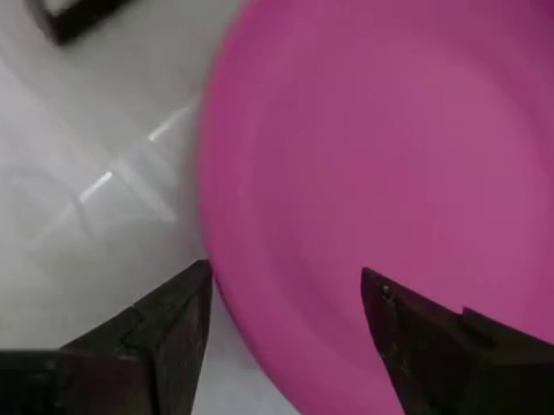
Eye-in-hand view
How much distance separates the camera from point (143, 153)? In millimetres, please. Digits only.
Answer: 125
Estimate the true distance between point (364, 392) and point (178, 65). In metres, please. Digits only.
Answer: 0.134
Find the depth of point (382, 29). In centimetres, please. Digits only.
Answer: 15.4
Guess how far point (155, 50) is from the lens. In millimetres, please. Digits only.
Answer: 130
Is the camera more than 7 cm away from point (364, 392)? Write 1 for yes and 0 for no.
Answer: 1
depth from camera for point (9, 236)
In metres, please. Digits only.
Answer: 0.109
